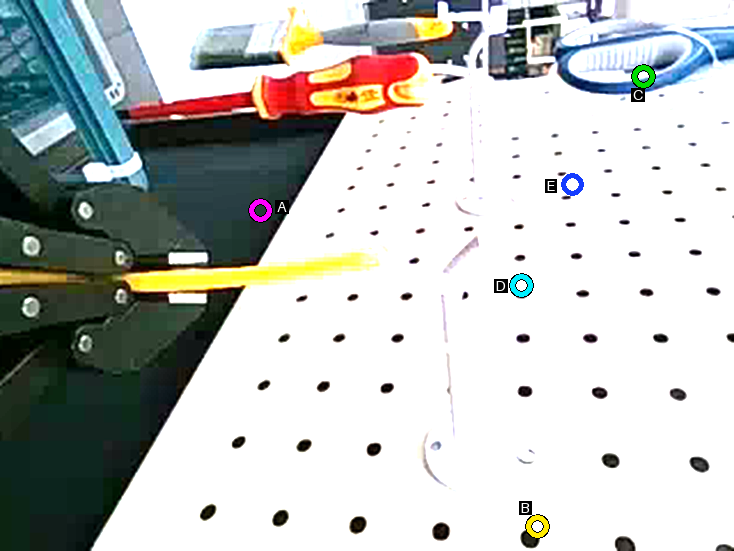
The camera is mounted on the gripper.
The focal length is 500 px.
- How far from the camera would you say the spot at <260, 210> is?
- It's 39.0 cm away.
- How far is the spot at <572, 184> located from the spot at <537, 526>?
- My estimate is 21.5 cm.
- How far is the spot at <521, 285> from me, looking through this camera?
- Close to 24.2 cm.
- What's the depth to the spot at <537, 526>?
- Roughly 15.6 cm from the viewpoint.
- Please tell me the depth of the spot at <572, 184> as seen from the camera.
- Looks like 30.2 cm.
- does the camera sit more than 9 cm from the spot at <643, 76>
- yes
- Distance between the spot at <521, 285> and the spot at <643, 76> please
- I'd say 11.3 cm.
